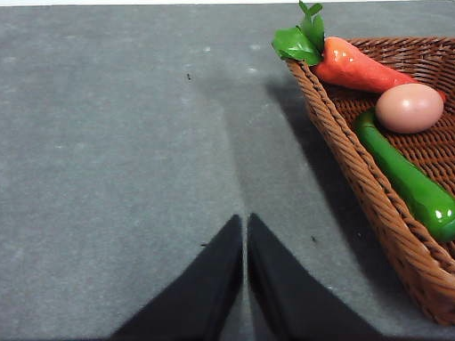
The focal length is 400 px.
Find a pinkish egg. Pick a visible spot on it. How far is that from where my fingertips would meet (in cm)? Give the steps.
Where the fingertips would meet: at (248, 224), depth ≈ 12.3 cm
Pinkish egg: at (409, 107), depth ≈ 34.4 cm
Forward = object depth - fingertip depth = 34.4 - 12.3 = 22.1 cm
Right of the fingertips ≈ 13.8 cm
Down from the fingertips ≈ -4.7 cm
Distance = √(forward² + right² + down²) = √(22.1² + 13.8² + (-4.7)²) = 26.5 cm
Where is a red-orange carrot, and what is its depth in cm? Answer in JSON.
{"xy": [360, 69], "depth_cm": 37.5}
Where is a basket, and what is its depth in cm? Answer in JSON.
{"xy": [372, 181], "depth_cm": 22.8}
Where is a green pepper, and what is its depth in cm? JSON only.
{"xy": [409, 179], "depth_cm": 26.5}
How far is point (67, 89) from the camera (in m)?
0.45
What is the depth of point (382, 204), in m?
0.21
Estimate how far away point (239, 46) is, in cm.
57.1
